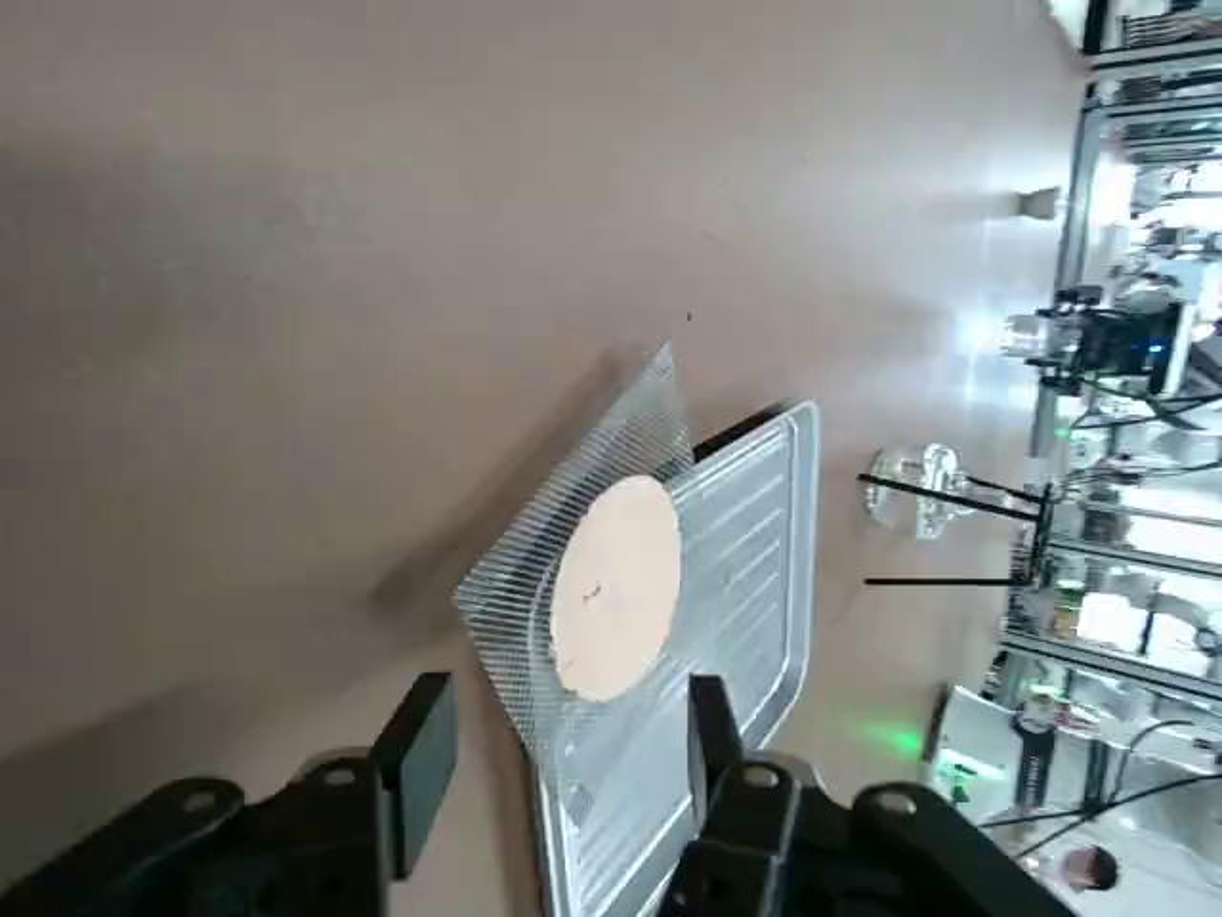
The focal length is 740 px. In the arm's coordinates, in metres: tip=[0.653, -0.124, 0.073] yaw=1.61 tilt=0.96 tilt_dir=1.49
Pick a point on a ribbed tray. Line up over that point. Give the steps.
Ribbed tray: at (745, 505)
Going straight down, the gripper lands at: (368, 625)
Gap right in the picture ≈ 0.231 m
Gap up in the picture ≈ -0.021 m (as if seen from straight overhead; perspective puts the point's pixel above the landing spot)
Picture right, in the arm's axes = (cos(yaw), sin(yaw)) = (cos(1.61), sin(1.61)) = (-0.039, 0.999)
Picture up, in the arm's axes = (-sin(yaw), cos(yaw)) = (-0.999, -0.039)
Move = gap right × picture right + gap up × picture up = 0.231 × (-0.039, 0.999) + (-0.021) × (-0.999, -0.039) = (0.012, 0.232) m
Target = tip + move = (0.653, -0.124) + (0.012, 0.232) = (0.665, 0.108) m
Length of the move = √(0.012² + 0.232²) = 0.232 m
Lined up to begin with (within 0.02 m)? 0.232 ≥ 0.02, so no
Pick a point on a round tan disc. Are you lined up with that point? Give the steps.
Round tan disc: at (621, 564)
Going straight down, the gripper lands at: (368, 625)
Gap right in the picture ≈ 0.103 m
Gap up in the picture ≈ -0.012 m (as if seen from straight overhead; perspective puts the point's pixel above the landing spot)
Picture right, in the arm's axes = (cos(yaw), sin(yaw)) = (cos(1.61), sin(1.61)) = (-0.039, 0.999)
Picture up, in the arm's axes = (-sin(yaw), cos(yaw)) = (-0.999, -0.039)
Move = gap right × picture right + gap up × picture up = 0.103 × (-0.039, 0.999) + (-0.012) × (-0.999, -0.039) = (0.008, 0.103) m
Target = tip + move = (0.653, -0.124) + (0.008, 0.103) = (0.661, -0.021) m
Length of the move = √(0.008² + 0.103²) = 0.103 m
Lined up (within 0.02 m)? 0.103 ≥ 0.02, so no
